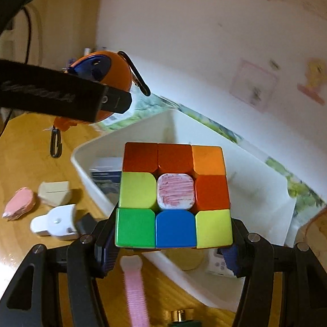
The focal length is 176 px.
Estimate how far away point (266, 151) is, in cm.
28.3
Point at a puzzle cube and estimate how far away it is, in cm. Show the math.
Location: (173, 194)
Opposite edges: (157, 191), (194, 191)
Span in pixels = 194 - 157 = 37 px
True span: about 1.8 cm
Distance = focal length * true span / span in pixels = 176 * 1.8 / 37 = 8.6 cm
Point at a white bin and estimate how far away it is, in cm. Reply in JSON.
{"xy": [258, 184], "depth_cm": 30.9}
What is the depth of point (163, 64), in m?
0.35
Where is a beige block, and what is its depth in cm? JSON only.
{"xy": [54, 193], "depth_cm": 24.3}
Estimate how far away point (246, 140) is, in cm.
30.4
